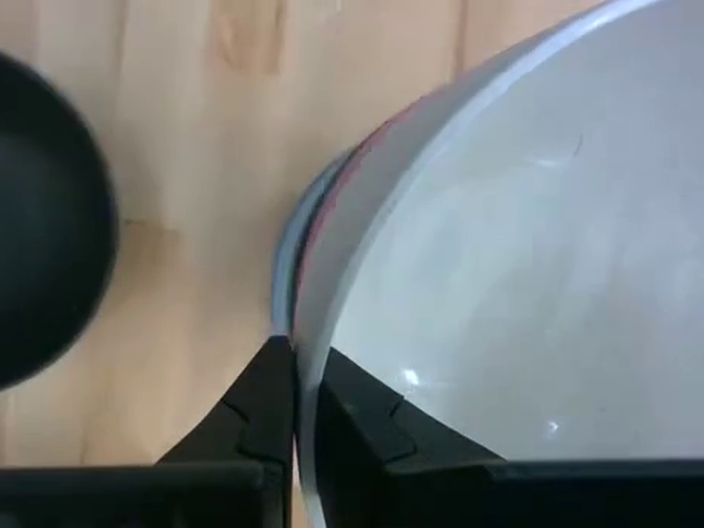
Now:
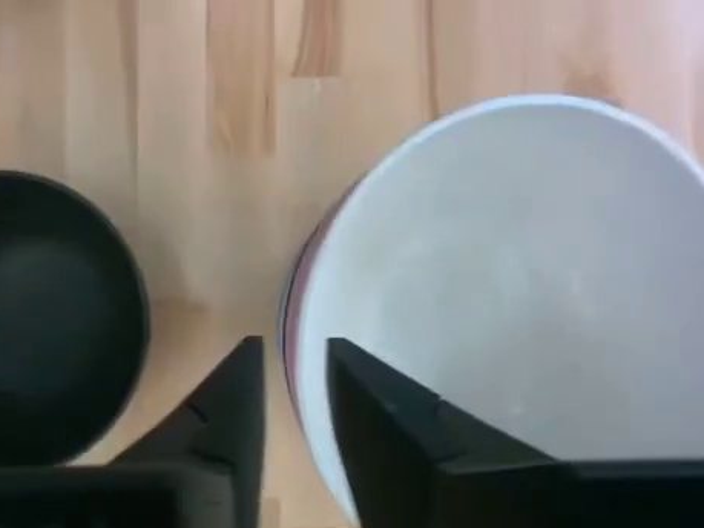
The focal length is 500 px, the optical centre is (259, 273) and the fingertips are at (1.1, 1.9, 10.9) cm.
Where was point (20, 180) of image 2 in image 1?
out of view
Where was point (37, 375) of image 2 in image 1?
out of view
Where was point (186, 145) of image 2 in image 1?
[180, 48]
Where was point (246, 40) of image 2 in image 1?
out of view
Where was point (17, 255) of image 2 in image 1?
out of view
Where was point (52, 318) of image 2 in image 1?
[6, 224]
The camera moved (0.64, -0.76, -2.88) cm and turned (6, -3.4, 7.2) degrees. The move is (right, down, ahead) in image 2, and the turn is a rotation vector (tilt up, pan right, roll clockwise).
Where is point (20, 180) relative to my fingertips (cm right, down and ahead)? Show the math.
In image 1: out of view, so can't triangulate
Estimated depth ≈ 24.1 cm
Right of the camera = (x − centre x) × depth / focal length = (20 − 259) × 24.1 / 500 = -11.5 cm
Down from the camera = (y − centre y) × depth / focal length = (180 − 273) × 24.1 / 500 = -4.5 cm
From the fingertips = (right, down, depth) − fingertips = (-11.5, -4.5, 24.1) − (1.1, 1.9, 10.9) = (-12.6, -6.4, 13.2) cm
Between the fingers? no
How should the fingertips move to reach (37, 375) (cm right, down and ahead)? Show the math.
In image 1: out of view, so can't triangulate
Estimated depth ≈ 29.0 cm
Right of the camera = (x − centre x) × depth / focal length = (37 − 259) × 29.0 / 500 = -12.9 cm
Down from the camera = (y − centre y) × depth / focal length = (375 − 273) × 29.0 / 500 = 5.9 cm
From the fingertips = (right, down, depth) − fingertips = (-12.9, 5.9, 29.0) − (1.1, 1.9, 10.9) = (-14.0, 4.0, 18.1) cm
Between the fingers? no
